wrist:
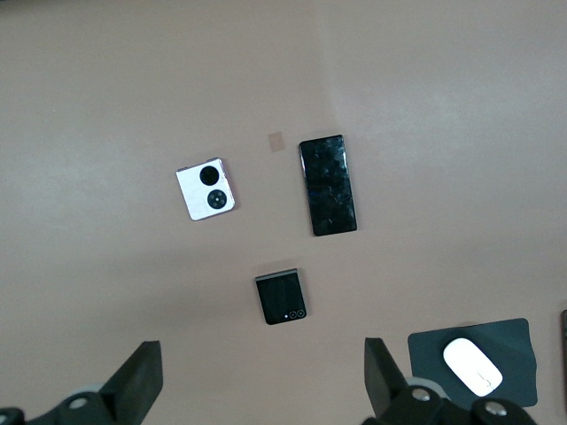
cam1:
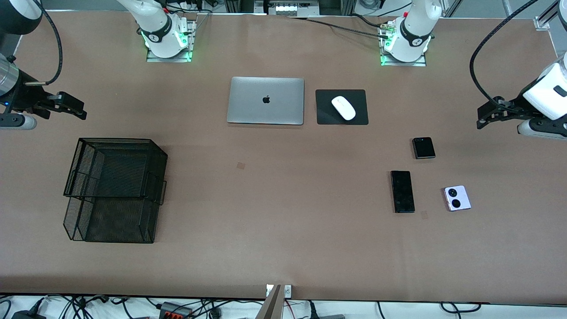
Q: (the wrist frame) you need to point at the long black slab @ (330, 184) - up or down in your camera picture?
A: up
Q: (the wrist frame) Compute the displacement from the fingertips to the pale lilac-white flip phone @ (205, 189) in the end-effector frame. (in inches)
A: left by 4.8, up by 2.8, forward by 15.9
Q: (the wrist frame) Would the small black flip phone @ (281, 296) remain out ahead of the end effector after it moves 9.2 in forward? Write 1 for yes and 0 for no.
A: 1
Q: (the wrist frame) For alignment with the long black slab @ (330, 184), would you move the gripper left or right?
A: right
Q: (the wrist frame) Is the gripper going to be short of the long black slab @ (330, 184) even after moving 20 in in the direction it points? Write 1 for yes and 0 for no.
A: 0
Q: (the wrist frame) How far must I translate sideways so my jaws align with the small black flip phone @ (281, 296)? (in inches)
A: right by 0.1
